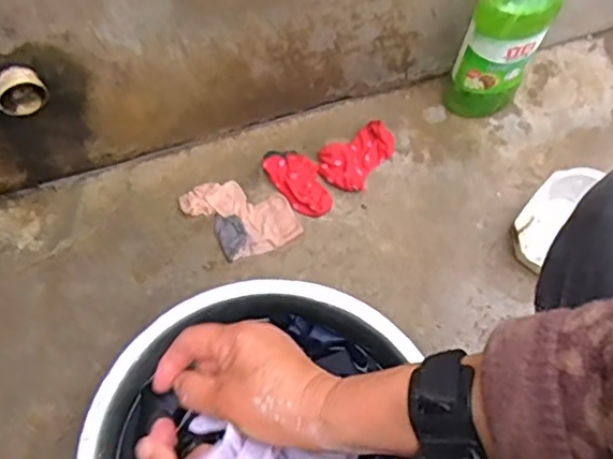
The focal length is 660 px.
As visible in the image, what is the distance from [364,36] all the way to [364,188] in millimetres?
181

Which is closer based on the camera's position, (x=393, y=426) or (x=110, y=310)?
(x=393, y=426)

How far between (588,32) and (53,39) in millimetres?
706

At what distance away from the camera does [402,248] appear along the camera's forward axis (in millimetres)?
783

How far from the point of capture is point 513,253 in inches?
30.94

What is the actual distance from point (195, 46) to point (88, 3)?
0.417 feet

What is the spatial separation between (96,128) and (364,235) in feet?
1.110

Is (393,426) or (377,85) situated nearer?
(393,426)

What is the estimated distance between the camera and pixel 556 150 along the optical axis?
850 millimetres

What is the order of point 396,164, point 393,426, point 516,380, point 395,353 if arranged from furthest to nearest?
1. point 396,164
2. point 395,353
3. point 393,426
4. point 516,380

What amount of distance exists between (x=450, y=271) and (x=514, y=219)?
11.0 cm

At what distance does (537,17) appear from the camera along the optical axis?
72.5 cm

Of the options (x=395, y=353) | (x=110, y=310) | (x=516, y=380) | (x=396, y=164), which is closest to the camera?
(x=516, y=380)

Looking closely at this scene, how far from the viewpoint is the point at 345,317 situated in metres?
0.654

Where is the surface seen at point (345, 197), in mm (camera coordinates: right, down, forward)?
(48, -39, 810)

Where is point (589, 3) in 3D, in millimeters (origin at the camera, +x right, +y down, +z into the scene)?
(375, -299, 874)

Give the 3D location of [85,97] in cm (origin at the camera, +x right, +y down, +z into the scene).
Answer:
(-23.9, -14.3, 71.1)

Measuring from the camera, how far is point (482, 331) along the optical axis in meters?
0.744

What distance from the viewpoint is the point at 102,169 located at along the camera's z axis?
0.810 meters

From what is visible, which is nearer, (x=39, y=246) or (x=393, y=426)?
(x=393, y=426)

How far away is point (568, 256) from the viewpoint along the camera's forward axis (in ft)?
1.287

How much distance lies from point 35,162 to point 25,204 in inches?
2.27

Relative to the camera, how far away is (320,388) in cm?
39.3
